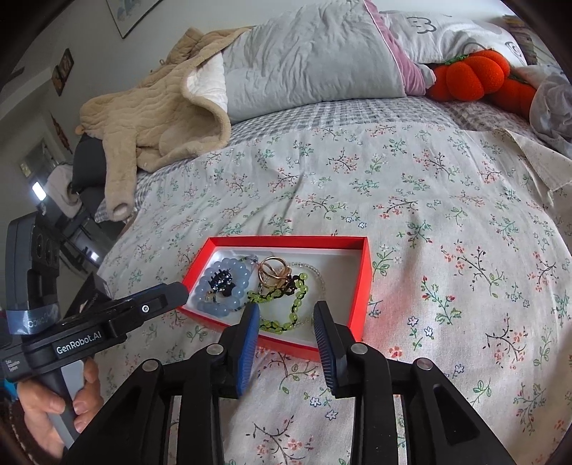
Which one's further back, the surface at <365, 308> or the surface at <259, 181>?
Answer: the surface at <259, 181>
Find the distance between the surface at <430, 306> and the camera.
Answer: 16.3 cm
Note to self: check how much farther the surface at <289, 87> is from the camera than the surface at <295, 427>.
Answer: 39.3 cm
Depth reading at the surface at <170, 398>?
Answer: 5.8 cm
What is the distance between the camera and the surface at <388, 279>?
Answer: 19.9 cm
